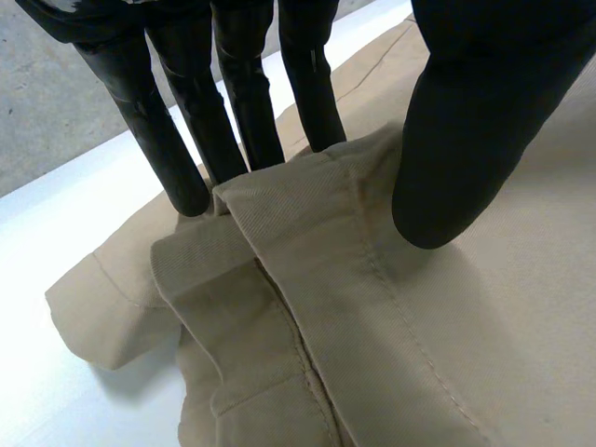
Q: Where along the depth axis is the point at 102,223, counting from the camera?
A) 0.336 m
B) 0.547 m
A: A
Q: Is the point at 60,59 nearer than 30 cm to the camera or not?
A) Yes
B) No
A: B
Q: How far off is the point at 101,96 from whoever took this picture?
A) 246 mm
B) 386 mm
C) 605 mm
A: C
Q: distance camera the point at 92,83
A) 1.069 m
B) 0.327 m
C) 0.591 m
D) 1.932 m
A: C
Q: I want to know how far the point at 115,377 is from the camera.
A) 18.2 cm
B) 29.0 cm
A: A
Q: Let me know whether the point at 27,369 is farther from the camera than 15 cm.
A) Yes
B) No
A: A
